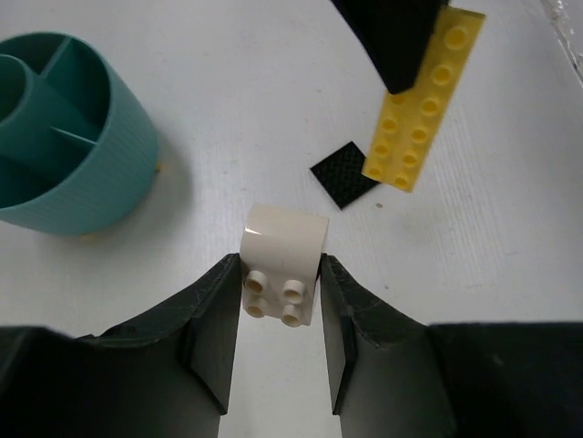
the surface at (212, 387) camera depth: 94 mm
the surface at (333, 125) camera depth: 337 mm
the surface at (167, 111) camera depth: 358 mm
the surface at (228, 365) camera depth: 116 mm
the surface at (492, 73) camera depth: 339 mm
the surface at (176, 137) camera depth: 349 mm
